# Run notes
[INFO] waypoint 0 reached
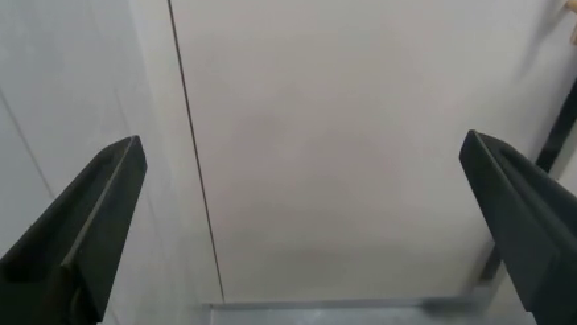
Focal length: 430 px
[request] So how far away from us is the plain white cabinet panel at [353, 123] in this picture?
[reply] The plain white cabinet panel at [353, 123] lies at roughly 50.2 cm from the camera.
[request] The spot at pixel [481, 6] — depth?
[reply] Seen from the camera, the spot at pixel [481, 6] lies at a depth of 42.1 cm.
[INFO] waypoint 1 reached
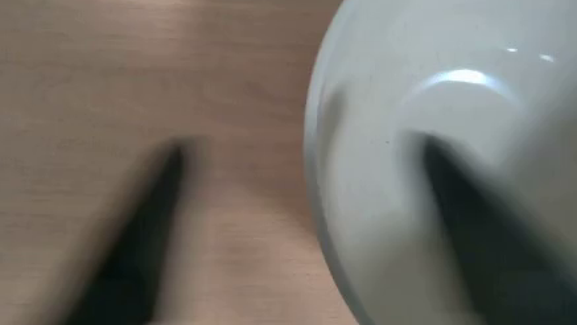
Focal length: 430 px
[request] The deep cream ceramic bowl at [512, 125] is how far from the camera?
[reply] Relative to the camera, the deep cream ceramic bowl at [512, 125] sits at a depth of 20.4 cm.
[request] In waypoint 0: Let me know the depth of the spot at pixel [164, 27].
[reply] Seen from the camera, the spot at pixel [164, 27] lies at a depth of 41.2 cm.
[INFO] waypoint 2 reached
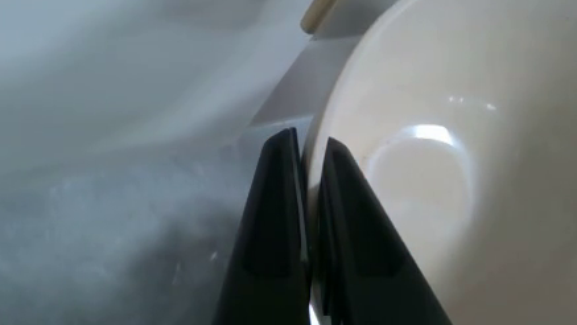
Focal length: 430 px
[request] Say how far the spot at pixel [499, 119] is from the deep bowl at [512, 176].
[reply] The distance of the spot at pixel [499, 119] from the deep bowl at [512, 176] is about 2.5 cm.
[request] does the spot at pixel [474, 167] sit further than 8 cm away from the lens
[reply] yes
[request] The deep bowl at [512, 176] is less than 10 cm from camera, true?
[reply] no
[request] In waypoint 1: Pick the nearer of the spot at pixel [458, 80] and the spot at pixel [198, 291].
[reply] Between the spot at pixel [198, 291] and the spot at pixel [458, 80], the nearer to the camera turns out to be the spot at pixel [198, 291].
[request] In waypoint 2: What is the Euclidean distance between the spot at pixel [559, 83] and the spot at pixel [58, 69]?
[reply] The distance separating the spot at pixel [559, 83] and the spot at pixel [58, 69] is roughly 25.6 cm.
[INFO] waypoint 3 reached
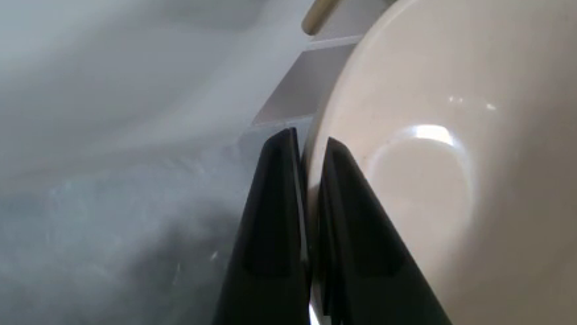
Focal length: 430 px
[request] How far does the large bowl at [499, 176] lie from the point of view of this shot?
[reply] The depth of the large bowl at [499, 176] is 18.1 cm.
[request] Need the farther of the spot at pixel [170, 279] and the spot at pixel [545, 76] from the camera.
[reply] Between the spot at pixel [170, 279] and the spot at pixel [545, 76], the more distant from the lens is the spot at pixel [170, 279].
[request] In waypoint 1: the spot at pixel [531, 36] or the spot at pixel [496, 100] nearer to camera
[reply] Of the two, the spot at pixel [531, 36] and the spot at pixel [496, 100], the one nearest the camera is the spot at pixel [531, 36].
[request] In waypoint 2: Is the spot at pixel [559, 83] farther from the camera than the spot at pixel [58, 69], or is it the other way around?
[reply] For the spot at pixel [559, 83] versus the spot at pixel [58, 69], the deeper object is the spot at pixel [58, 69].
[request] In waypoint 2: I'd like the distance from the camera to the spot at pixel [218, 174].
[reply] Along the camera's viewing axis, the spot at pixel [218, 174] is 75.4 cm out.
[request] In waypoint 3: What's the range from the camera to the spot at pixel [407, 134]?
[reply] The spot at pixel [407, 134] sits 17.3 cm from the camera.
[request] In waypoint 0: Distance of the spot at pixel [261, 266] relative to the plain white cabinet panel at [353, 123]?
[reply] Between the plain white cabinet panel at [353, 123] and the spot at pixel [261, 266], the distance is 29.5 cm.
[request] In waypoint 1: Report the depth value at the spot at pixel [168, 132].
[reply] From the lens, the spot at pixel [168, 132] is about 17.7 cm away.
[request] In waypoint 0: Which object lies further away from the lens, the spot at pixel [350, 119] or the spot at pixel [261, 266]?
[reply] Between the spot at pixel [350, 119] and the spot at pixel [261, 266], the more distant from the lens is the spot at pixel [261, 266].
